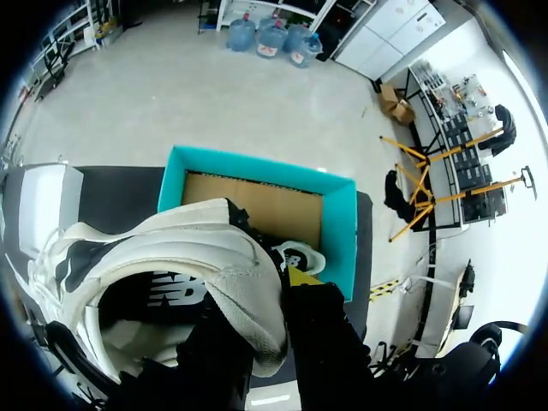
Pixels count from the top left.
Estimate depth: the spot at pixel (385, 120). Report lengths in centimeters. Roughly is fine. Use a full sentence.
The range from the camera to the spot at pixel (385, 120) is 203cm.
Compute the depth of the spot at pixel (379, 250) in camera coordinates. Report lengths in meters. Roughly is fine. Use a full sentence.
From where the picture was taken, the spot at pixel (379, 250) is about 1.59m away.
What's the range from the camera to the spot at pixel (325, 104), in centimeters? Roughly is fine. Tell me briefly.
The depth of the spot at pixel (325, 104) is 168cm.
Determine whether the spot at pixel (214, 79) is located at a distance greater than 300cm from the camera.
No
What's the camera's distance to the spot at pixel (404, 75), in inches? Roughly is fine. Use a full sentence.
In this image, the depth of the spot at pixel (404, 75) is roughly 67in.
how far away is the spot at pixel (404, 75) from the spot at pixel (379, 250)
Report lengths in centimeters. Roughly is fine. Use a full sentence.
A straight line from the spot at pixel (379, 250) to the spot at pixel (404, 75) would be 257cm long.
